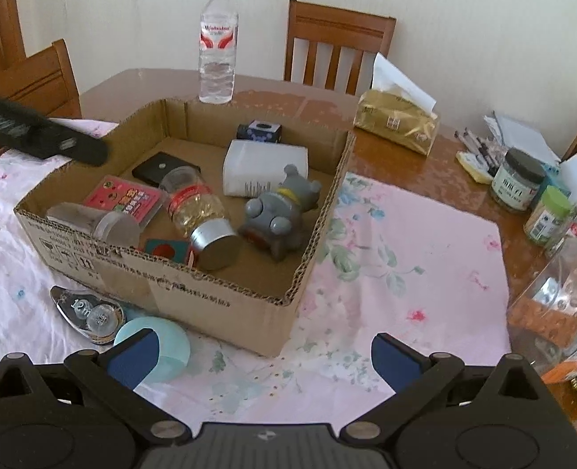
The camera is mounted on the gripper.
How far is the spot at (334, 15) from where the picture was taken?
98.5 centimeters

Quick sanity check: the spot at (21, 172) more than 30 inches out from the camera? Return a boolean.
false

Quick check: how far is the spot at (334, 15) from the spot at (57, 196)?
111.1 centimeters

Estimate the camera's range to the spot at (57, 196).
25.7 centimeters

